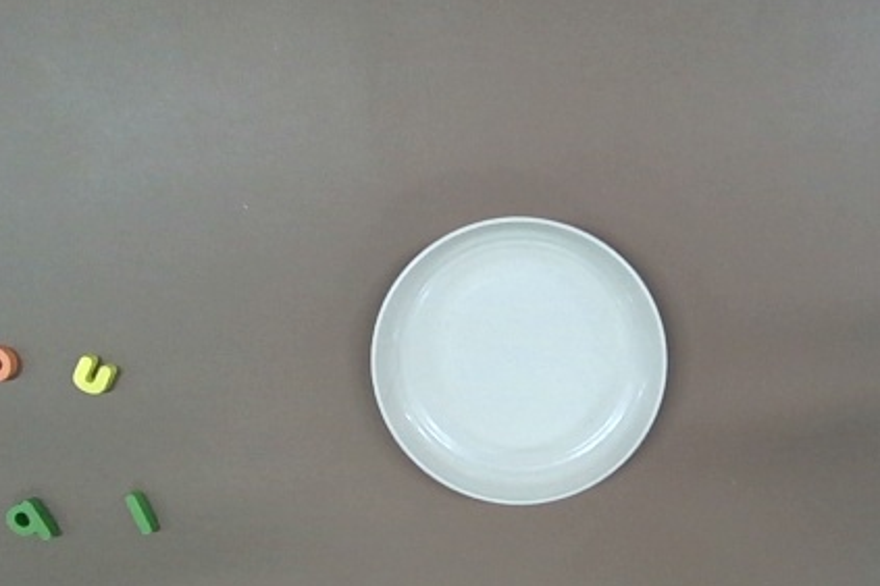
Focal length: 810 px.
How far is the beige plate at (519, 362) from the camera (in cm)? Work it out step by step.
Real size ≈ 20.0 cm
Edges: (387, 427), (651, 295)
Size in pixels = sqrt((651 - 387)^2 + (427 - 295)^2) = 295 px
Depth = focal length * real size / size in pixels = 810 * 20.0 / 295 = 54.9 cm
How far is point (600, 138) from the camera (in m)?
0.54
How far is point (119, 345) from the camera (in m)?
0.56
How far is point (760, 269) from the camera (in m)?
0.55
